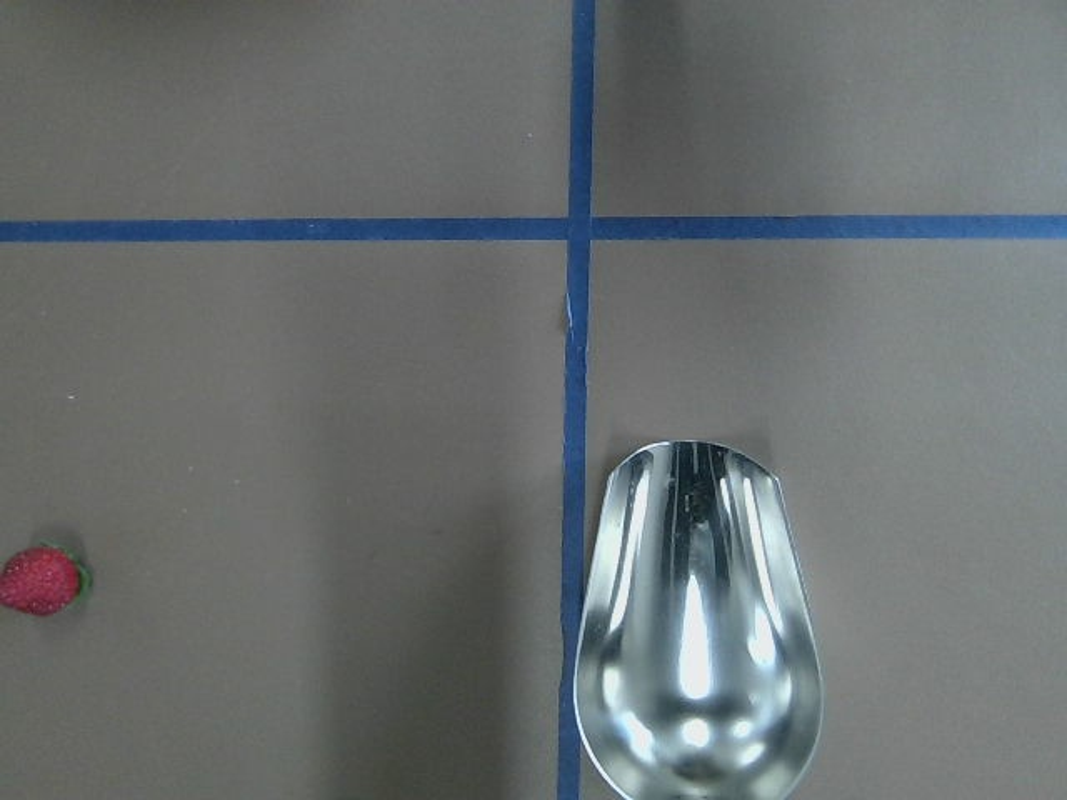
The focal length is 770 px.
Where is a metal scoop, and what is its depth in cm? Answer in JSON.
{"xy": [697, 624], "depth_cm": 31.7}
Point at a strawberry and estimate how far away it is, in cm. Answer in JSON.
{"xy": [42, 580], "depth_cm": 34.5}
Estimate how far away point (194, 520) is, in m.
0.363
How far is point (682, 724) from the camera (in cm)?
31.5
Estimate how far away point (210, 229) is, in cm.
35.9
